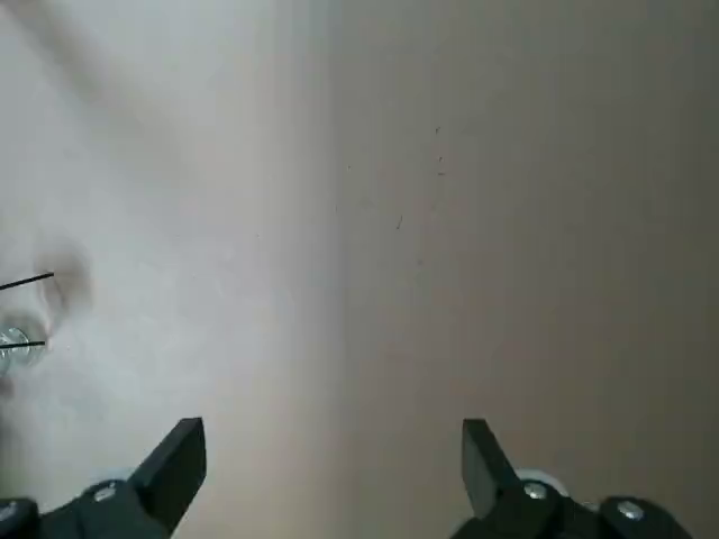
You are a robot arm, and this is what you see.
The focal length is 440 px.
**Depth reading at the spot at (x=435, y=482)?**
61.3 cm.

**What distance separates the spot at (x=32, y=263) from the spot at (x=342, y=142)?**
About 49.1 cm, straight-line.

**how far between the spot at (x=380, y=194) and the spot at (x=435, y=482)**
I'd say 40.9 cm.

**How far does the camera sit from the spot at (x=32, y=263)?**
Around 63.5 cm.

**i need the depth for the spot at (x=380, y=194)**
56.9 cm.

**How far is the spot at (x=275, y=154) from where the picture was taken?**
That's 57.6 cm.

**what's the real distance the spot at (x=275, y=154) to the spot at (x=187, y=276)**
The distance is about 21.3 cm.

